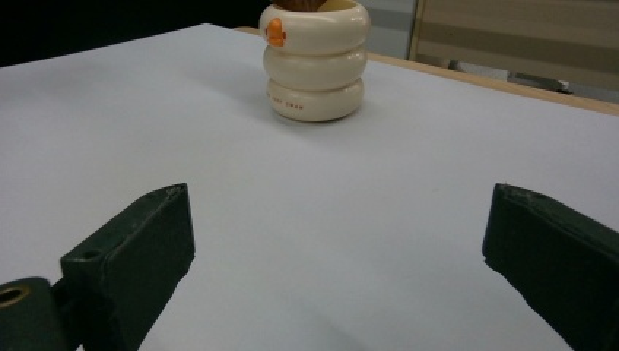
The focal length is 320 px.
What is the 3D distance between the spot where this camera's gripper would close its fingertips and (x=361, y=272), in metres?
0.083

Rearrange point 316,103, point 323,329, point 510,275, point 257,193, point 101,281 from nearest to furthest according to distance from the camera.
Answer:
point 101,281, point 510,275, point 323,329, point 257,193, point 316,103

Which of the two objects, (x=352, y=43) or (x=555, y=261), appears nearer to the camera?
(x=555, y=261)

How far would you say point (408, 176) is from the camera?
24.5 cm

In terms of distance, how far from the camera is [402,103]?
0.349m

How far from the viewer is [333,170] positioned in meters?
0.253

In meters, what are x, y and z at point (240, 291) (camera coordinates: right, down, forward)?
(-0.037, 0.062, 0.168)

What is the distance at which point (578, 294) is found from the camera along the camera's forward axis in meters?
0.066

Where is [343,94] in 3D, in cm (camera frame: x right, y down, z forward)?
(3.3, -7.7, 30.3)

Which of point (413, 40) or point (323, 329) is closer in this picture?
point (323, 329)

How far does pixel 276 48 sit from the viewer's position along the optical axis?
0.279 m

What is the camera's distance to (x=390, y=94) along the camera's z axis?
369mm

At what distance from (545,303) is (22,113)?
0.462 m

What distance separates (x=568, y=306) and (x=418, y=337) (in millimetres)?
93

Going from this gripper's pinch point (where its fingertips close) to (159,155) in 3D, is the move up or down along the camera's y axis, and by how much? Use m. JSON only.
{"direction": "up", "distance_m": 0.023}

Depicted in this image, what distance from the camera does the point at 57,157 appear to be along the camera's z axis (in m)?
0.274

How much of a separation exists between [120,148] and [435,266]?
274mm

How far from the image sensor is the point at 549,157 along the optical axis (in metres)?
0.263

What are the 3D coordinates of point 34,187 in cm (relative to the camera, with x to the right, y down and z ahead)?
(-21.0, 1.0, 24.1)

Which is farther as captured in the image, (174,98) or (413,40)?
(413,40)

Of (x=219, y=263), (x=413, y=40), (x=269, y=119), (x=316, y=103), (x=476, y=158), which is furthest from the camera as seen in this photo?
(x=413, y=40)

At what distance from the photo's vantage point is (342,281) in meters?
0.173

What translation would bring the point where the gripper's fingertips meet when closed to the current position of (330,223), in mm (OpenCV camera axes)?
(5, 25, 95)

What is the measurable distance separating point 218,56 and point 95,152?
0.906 ft

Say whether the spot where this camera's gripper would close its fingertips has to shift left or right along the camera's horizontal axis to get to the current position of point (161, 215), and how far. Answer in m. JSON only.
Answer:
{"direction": "left", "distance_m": 0.043}

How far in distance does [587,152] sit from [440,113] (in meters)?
0.126

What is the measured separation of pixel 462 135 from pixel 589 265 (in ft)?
0.824
